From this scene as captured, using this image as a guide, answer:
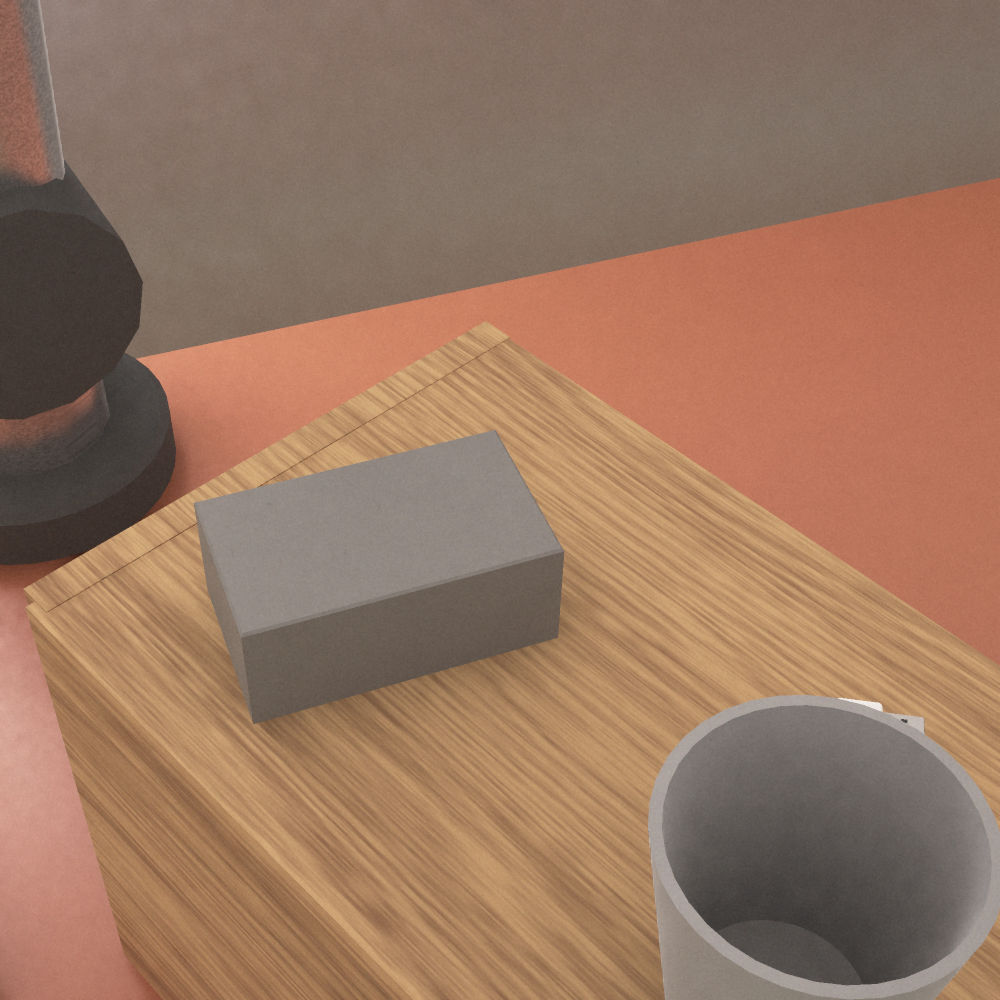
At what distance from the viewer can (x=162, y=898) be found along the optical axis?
0.534 meters

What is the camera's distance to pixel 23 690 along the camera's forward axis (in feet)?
2.362

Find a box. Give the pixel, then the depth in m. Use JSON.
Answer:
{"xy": [379, 573], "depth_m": 0.440}

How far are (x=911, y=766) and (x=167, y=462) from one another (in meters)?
0.525

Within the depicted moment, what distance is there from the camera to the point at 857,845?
380mm

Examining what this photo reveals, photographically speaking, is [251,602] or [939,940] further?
[251,602]

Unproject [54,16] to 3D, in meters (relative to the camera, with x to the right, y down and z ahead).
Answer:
(-0.247, -0.268, 0.875)

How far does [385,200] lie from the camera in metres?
1.038

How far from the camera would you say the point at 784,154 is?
1135mm

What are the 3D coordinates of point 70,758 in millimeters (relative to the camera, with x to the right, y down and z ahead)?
(-145, 87, 533)

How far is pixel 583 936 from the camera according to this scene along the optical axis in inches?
15.96

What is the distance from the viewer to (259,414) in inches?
33.78

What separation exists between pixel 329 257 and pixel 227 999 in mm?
615

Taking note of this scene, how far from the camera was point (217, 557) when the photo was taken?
1.454ft

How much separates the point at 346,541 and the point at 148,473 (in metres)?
0.362

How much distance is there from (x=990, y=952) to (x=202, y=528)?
0.242m

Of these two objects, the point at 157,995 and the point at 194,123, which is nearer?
the point at 157,995

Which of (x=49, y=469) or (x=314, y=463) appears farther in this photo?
(x=49, y=469)
